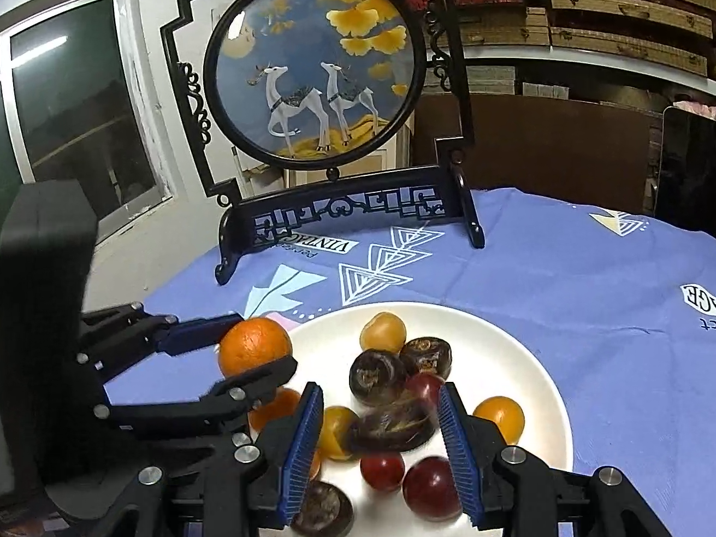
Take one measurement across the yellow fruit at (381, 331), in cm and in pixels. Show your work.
True size ≈ 3.5 cm
Edges: (362, 330), (405, 334)
Size in the image = sqrt((405 - 362)^2 + (334 - 330)^2) = 43 px
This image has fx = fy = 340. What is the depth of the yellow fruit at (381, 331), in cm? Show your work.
Distance = focal length * true size / size in the image = 340 * 3.5 / 43 = 27.7 cm
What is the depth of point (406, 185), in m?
0.46
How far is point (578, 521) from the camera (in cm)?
6.2
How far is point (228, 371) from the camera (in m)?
0.17
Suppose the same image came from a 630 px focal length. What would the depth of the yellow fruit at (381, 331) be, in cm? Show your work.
Distance = focal length * true size / size in the image = 630 * 3.5 / 43 = 51.3 cm
